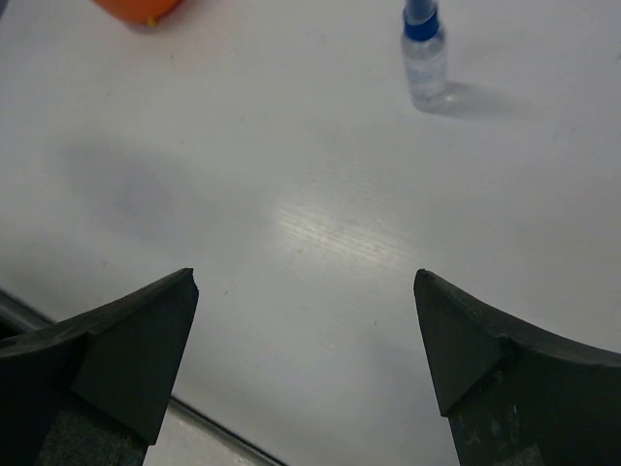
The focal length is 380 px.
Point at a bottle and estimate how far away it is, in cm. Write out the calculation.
Pixel: (423, 41)
Endpoints: (403, 55), (446, 55)
Apparent size = 446 - 403 = 43 px
Physical size ~ 3.1 cm
Depth = focal length * physical size / apparent size = 380 * 3.1 / 43 = 27.4 cm
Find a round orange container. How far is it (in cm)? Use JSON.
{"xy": [137, 16], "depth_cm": 44.1}
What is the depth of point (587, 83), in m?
0.296
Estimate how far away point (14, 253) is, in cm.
47.4
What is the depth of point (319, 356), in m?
0.325
